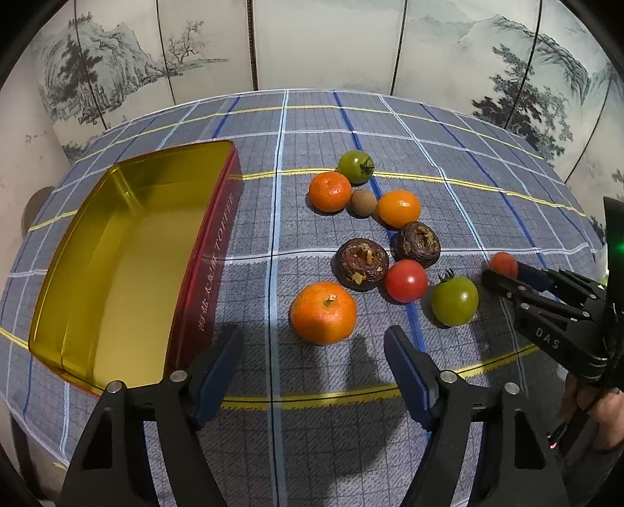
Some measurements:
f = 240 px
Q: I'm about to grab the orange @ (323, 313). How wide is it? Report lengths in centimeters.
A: ~4.1 centimeters.
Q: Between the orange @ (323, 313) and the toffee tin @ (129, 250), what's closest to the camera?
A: The orange.
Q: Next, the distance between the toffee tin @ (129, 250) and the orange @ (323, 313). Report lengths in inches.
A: ~8.0 inches.
